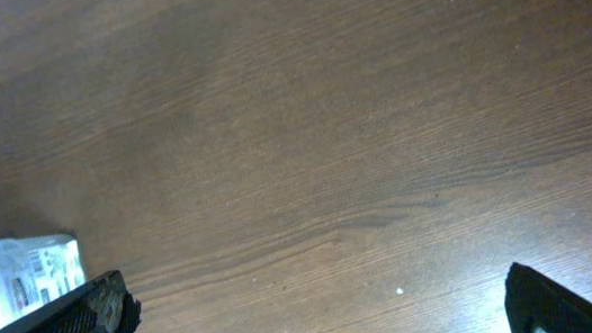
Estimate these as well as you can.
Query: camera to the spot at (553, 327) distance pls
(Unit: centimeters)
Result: 7.0
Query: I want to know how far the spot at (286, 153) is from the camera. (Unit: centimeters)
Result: 34.2
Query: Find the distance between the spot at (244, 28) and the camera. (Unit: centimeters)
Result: 35.4
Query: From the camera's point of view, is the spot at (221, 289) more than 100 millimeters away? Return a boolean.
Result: true
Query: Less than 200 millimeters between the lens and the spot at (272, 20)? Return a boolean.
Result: false
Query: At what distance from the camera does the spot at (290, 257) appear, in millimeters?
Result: 337
